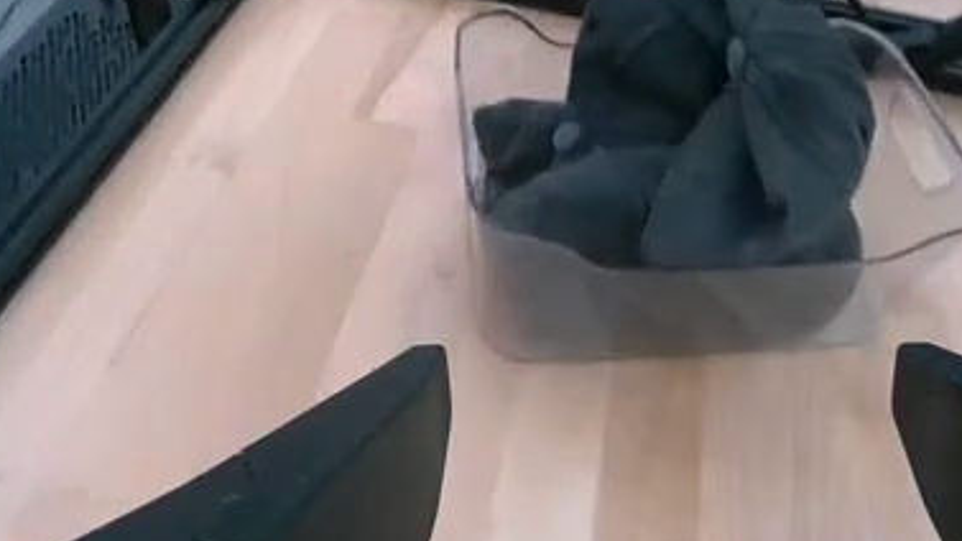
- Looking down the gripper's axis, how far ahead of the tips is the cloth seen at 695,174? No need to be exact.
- about 260 mm
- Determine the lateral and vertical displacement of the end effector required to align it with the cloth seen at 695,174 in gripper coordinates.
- right by 38 mm, down by 50 mm
